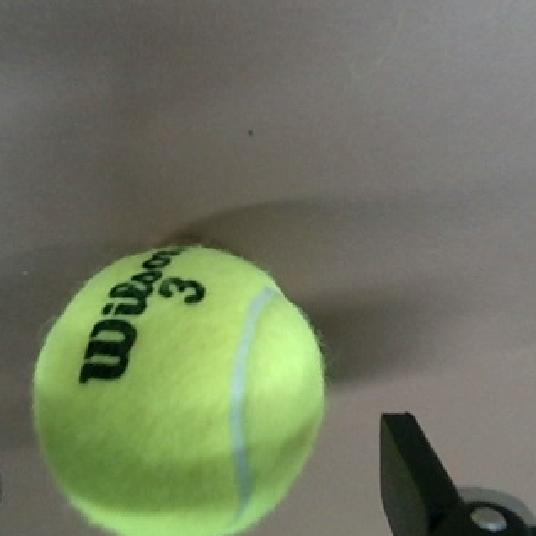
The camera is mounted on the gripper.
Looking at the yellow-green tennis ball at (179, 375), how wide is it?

6.6 cm

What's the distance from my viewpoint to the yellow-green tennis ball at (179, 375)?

13.5 cm

